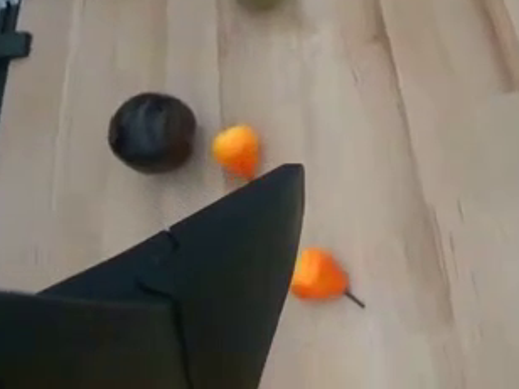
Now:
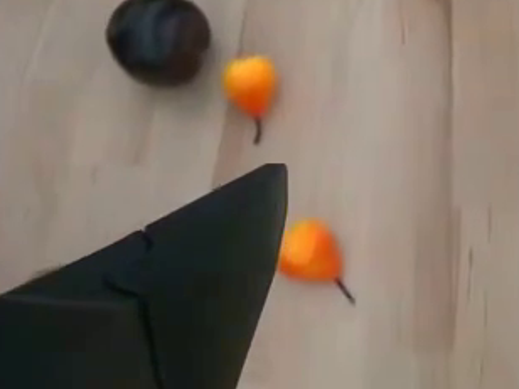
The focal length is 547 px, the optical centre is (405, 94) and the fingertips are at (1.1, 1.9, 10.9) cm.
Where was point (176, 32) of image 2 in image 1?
[165, 124]
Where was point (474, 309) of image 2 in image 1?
[464, 285]
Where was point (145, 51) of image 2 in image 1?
[144, 146]
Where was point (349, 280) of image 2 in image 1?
[356, 290]
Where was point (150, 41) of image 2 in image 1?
[146, 137]
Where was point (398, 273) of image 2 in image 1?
[395, 273]
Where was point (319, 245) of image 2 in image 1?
[324, 267]
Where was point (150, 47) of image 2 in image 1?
[147, 142]
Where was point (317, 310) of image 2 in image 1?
[334, 320]
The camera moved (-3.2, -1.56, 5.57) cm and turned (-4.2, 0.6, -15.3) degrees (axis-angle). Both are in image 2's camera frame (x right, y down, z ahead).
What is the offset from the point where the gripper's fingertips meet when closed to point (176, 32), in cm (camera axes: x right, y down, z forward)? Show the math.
Same point in image 1: (165, 124)
Lens distortion: small
Without the rotation = (165, 124) rotated by (4.2, -0.6, 15.3) degrees = (163, 19)
Disparity in x = 163 − 176 = -13 px
Pixels from centre = 163 − 405 = -242 px
Depth = (focal length × move right − pixels from centre × move ahead) / disparity = (547 × (-3.2) − (-242) × 5.57) / (-13) = (-1750.4 − (-1347.94)) / (-13) = -402.46 / (-13) = 31.0 cm
Right of the camera = (x − centre x) × depth / focal length = (176 − 405) × 31.0 / 547 = -13.0 cm
Down from the camera = (y − centre y) × depth / focal length = (32 − 94) × 31.0 / 547 = -3.5 cm
Offset = (right, down, depth) − fingertips = (-13.0, -3.5, 31.0) − (1.1, 1.9, 10.9) = (-14.1, -5.4, 20.1) cm
Between the fingers? no
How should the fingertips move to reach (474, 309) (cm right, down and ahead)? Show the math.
Same point in image 1: (464, 285)
Lens distortion: small
Without the rotation = (464, 285) rotated by (4.2, -0.6, 15.3) degrees = (411, 249)
Disparity in x = 411 − 474 = -63 px
Pixels from centre = 411 − 405 = 6 px
Depth = (focal length × move right − pixels from centre × move ahead) / disparity = (547 × (-3.2) − 6 × 5.57) / (-63) = (-1750.4 − 33.42) / (-63) = -1783.82 / (-63) = 28.3 cm
Right of the camera = (x − centre x) × depth / focal length = (474 − 405) × 28.3 / 547 = 3.6 cm
Down from the camera = (y − centre y) × depth / focal length = (309 − 94) × 28.3 / 547 = 11.1 cm
Offset = (right, down, depth) − fingertips = (3.6, 11.1, 28.3) − (1.1, 1.9, 10.9) = (2.5, 9.2, 17.4) cm
Between the fingers? no
